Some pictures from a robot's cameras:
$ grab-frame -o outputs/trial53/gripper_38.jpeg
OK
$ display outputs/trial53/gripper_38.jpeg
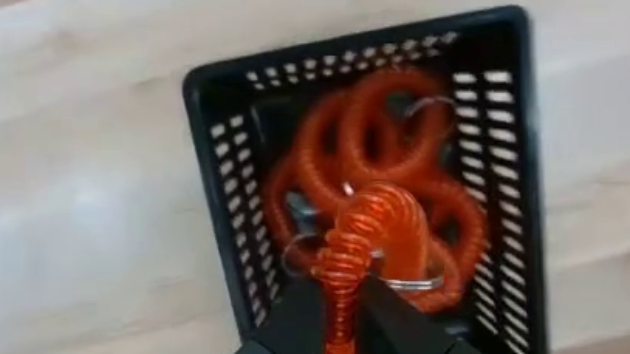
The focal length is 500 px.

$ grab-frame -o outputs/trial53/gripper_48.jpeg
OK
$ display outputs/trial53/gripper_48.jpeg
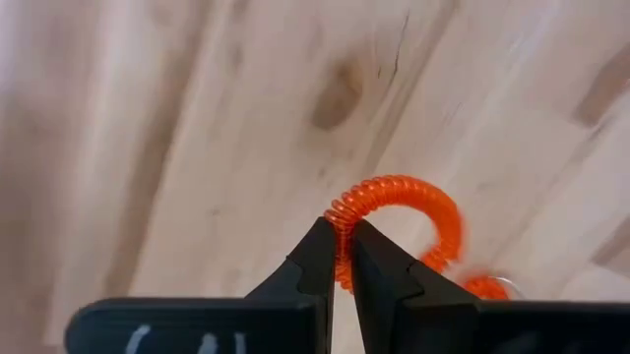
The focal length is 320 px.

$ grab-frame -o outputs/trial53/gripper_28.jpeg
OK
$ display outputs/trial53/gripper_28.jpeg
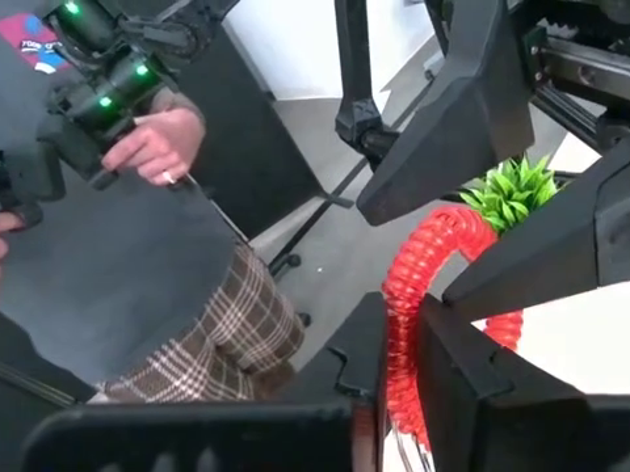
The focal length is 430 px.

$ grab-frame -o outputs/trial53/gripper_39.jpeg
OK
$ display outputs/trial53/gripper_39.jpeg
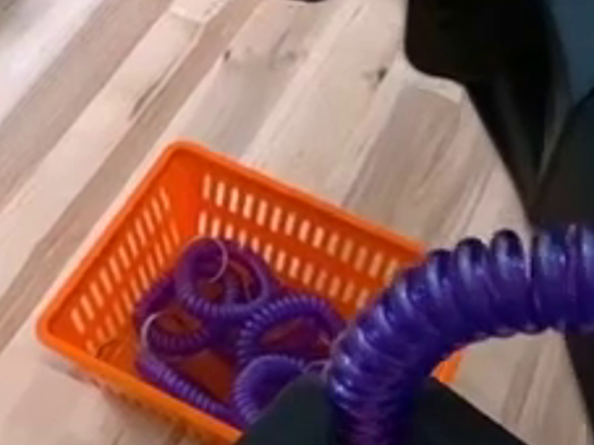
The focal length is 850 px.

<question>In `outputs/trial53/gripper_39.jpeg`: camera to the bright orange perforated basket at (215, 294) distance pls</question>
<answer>382 mm</answer>
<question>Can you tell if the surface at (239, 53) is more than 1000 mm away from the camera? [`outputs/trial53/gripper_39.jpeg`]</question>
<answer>no</answer>
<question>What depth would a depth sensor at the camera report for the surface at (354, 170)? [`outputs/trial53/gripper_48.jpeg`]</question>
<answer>155 mm</answer>
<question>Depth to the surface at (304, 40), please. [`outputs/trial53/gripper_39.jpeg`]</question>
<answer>509 mm</answer>
